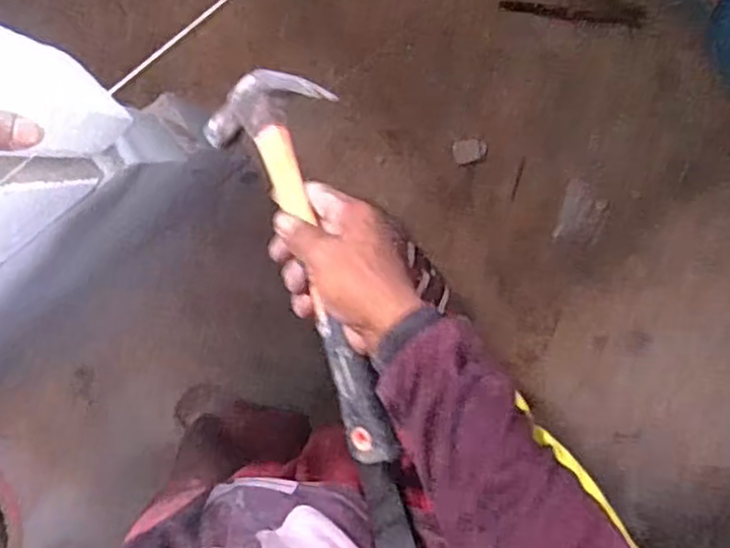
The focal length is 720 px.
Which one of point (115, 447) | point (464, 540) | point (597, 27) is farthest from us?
point (115, 447)

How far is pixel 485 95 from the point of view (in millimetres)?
1163

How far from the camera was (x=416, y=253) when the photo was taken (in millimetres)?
1219

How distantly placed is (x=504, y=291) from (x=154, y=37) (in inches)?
28.99

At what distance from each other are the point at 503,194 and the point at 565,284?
197 mm

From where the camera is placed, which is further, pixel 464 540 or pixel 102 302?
pixel 102 302

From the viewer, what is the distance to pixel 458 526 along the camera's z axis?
15.70 inches

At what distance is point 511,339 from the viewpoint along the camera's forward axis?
1287 mm

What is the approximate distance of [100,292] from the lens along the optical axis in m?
1.29

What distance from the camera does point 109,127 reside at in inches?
22.67

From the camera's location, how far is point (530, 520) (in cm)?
37.6

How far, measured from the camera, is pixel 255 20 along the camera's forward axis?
1186 millimetres

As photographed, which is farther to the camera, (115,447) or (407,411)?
(115,447)

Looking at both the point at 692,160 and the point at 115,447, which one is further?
the point at 115,447

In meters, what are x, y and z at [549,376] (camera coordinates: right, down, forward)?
(0.332, 0.184, 1.294)

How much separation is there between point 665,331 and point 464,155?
0.46 m

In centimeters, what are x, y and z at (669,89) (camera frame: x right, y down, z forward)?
(47.4, -28.8, 112.2)

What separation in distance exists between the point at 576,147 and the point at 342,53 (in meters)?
0.41

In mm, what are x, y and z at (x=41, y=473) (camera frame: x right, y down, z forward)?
(-590, 365, 1315)

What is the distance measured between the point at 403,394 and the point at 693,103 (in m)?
0.92

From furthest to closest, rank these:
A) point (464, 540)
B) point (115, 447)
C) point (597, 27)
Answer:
point (115, 447) → point (597, 27) → point (464, 540)

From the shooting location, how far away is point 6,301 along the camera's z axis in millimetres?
1247

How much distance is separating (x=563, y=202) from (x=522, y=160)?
0.10 metres
